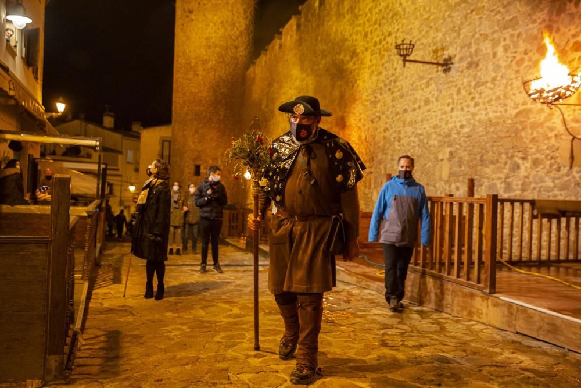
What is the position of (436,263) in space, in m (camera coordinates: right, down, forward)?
(1.72, 0.82, 5.91)

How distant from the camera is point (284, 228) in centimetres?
338

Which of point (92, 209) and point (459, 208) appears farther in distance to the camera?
point (92, 209)

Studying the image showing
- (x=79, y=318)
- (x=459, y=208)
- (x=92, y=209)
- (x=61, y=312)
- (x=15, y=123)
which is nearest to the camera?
(x=61, y=312)

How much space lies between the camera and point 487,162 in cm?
823

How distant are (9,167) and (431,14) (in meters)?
8.27

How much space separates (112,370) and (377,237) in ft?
9.68

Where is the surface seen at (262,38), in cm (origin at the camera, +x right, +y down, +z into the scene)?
(-151, -835, 2683)

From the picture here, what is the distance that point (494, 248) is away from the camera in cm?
465

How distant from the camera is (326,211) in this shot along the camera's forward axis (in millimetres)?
3340

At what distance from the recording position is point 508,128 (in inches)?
307

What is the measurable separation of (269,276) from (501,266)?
4.29 m

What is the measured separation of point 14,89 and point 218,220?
15.8 feet

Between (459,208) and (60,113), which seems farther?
(60,113)

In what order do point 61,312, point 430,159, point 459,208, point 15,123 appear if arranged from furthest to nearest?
point 15,123 > point 430,159 > point 459,208 > point 61,312

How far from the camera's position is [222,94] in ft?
82.9

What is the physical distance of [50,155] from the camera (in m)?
36.5

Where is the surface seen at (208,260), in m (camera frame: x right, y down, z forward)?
(-1.50, 1.22, 9.12)

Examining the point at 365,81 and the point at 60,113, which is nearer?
the point at 365,81

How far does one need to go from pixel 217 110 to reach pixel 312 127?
2263cm

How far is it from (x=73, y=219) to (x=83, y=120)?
133 feet

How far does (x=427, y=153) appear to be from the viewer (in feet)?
32.6

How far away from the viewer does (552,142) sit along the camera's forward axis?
273 inches
